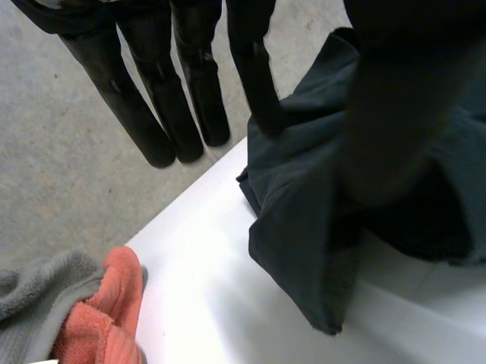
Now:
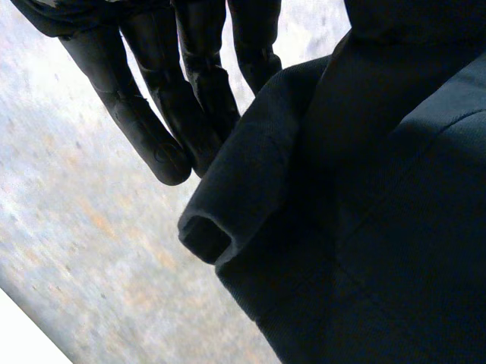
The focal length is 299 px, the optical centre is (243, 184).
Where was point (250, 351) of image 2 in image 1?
[42, 206]
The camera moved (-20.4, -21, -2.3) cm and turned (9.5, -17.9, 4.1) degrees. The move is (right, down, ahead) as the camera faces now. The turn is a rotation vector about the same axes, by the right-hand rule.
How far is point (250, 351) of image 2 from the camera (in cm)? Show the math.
In image 1: (42, 206)
Lens distortion: small
Corrected for the turn = (42, 206) rotated by (-9.5, 17.9, -4.1) degrees = (157, 260)
Parallax in x = 157 - 250 = -93 px
Pixels from centre = 157 - 243 = -86 px
Depth = (focal length * move right - pixels from centre * move ahead) / parallax = (299 * (-20.4) - (-86) * (-2.3)) / (-93) = (-6099.6 - 197.8) / (-93) = -6297.4 / (-93) = 67.7 cm
